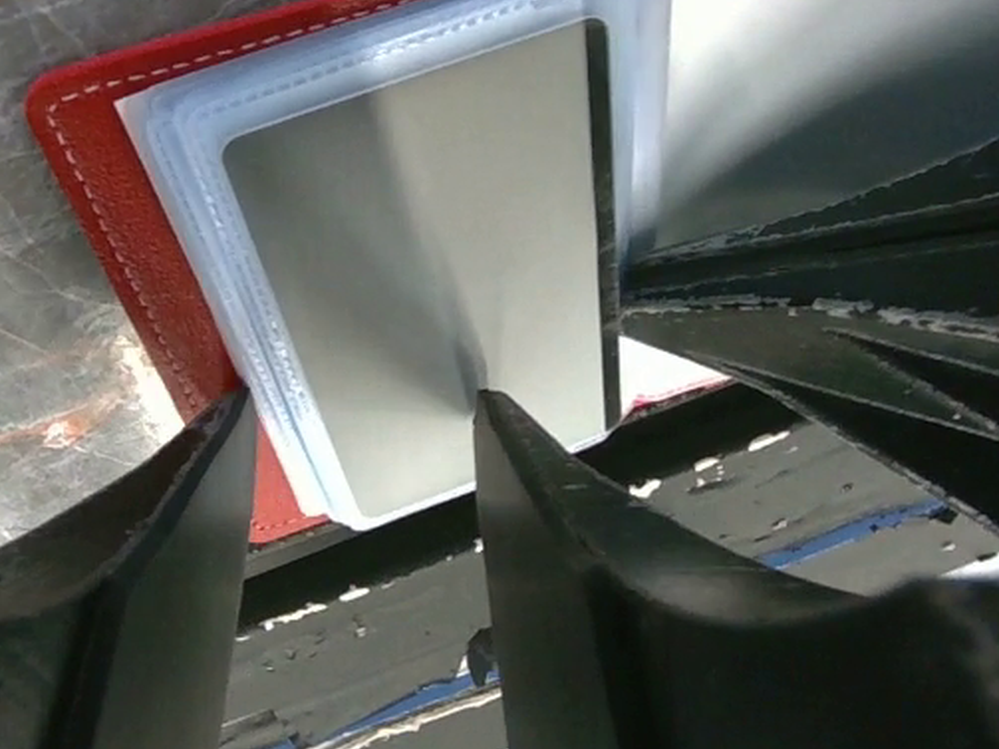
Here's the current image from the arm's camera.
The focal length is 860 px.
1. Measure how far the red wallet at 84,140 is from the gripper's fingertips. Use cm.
6.5cm.
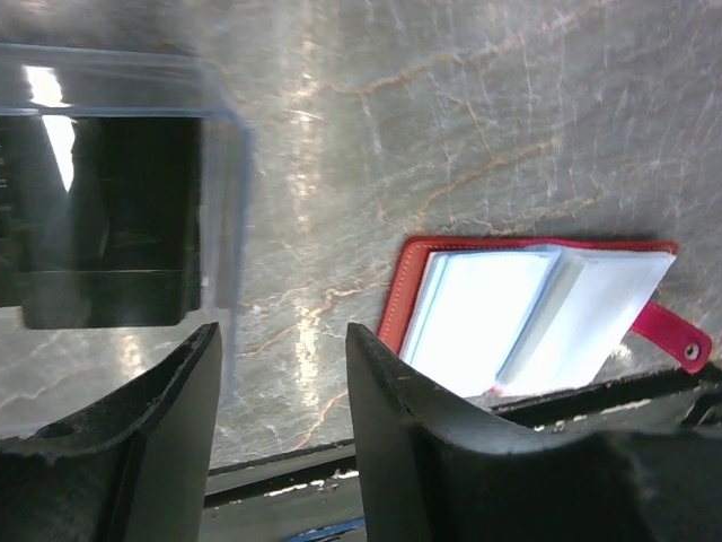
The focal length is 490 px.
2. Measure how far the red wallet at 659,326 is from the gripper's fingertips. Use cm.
23.9cm.
